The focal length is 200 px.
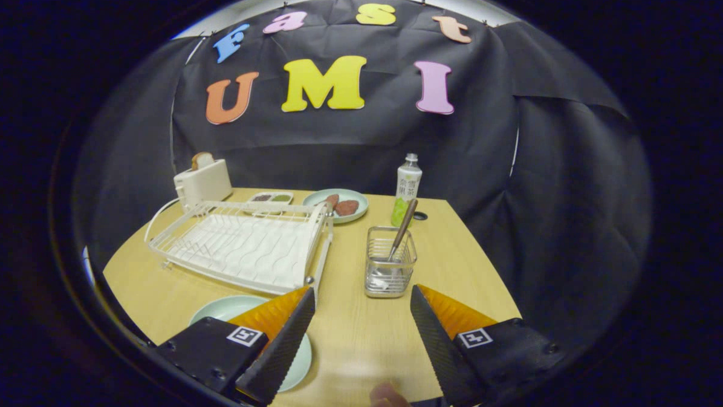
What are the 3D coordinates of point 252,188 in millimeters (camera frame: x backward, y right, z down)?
(-767, -481, -80)

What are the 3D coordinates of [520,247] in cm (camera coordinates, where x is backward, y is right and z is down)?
(-59.0, 67.1, 20.1)

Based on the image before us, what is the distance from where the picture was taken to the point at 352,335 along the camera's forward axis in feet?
0.703

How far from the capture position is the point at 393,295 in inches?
11.33

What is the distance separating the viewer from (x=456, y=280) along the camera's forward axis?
323 millimetres

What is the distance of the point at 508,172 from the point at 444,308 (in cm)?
89.0

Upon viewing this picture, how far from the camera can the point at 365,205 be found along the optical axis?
59.1 centimetres

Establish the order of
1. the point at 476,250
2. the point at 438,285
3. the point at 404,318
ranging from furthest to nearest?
the point at 476,250
the point at 438,285
the point at 404,318

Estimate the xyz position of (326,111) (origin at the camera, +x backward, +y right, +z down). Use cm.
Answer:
(-67.3, -13.9, -41.3)

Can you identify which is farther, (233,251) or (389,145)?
(389,145)

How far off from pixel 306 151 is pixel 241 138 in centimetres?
33.8

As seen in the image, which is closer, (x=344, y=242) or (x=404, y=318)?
(x=404, y=318)

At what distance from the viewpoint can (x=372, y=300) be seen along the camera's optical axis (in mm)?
286

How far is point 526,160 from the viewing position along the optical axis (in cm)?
58.2

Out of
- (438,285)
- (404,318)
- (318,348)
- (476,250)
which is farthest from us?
(476,250)

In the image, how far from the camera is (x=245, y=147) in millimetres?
732

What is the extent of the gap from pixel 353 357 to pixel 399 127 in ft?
2.549

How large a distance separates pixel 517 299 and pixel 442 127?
0.894m

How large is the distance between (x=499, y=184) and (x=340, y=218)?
732 mm

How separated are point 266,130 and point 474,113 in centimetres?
87.5

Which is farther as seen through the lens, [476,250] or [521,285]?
[521,285]

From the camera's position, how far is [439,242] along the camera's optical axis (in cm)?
45.8

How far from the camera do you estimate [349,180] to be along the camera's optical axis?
0.783 m
